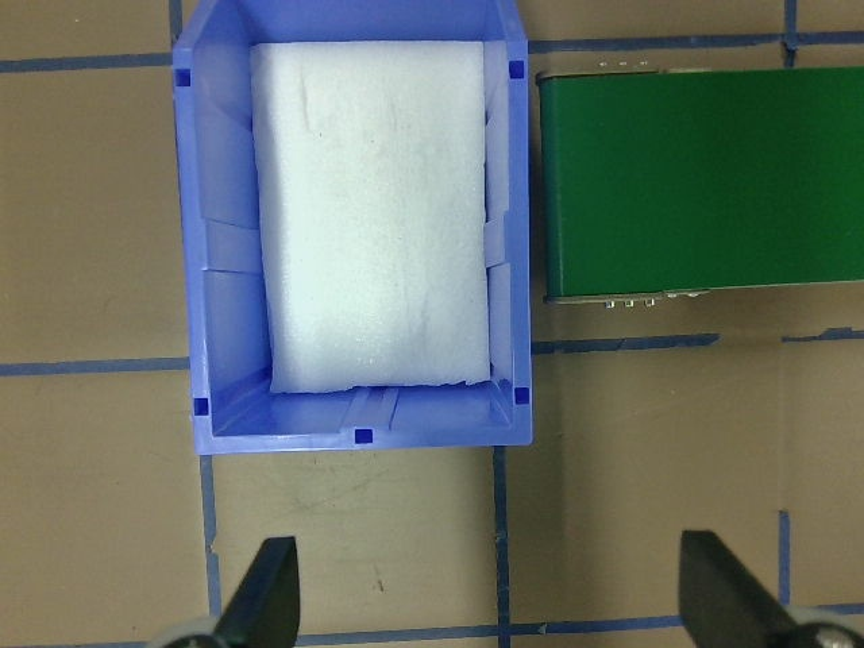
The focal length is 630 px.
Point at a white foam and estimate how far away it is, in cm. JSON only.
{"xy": [370, 155], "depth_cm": 46.6}
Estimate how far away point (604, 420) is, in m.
0.519
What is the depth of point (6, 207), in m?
0.494
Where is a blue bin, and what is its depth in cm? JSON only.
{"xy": [238, 417], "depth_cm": 40.7}
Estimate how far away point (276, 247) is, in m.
0.468
